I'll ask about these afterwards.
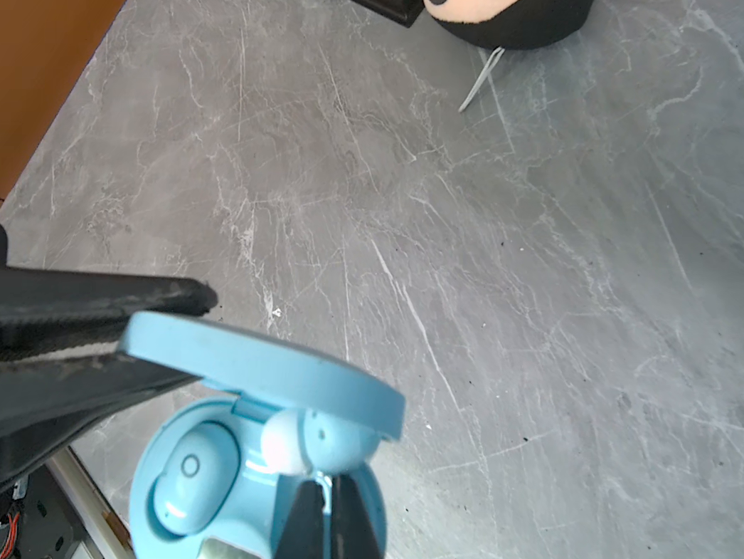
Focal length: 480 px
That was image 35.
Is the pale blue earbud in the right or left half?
Left.
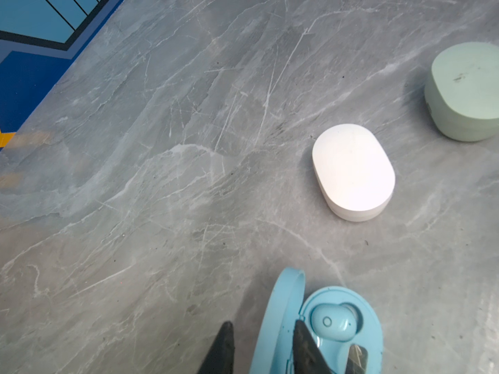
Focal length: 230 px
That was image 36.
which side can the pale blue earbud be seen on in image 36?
Right.
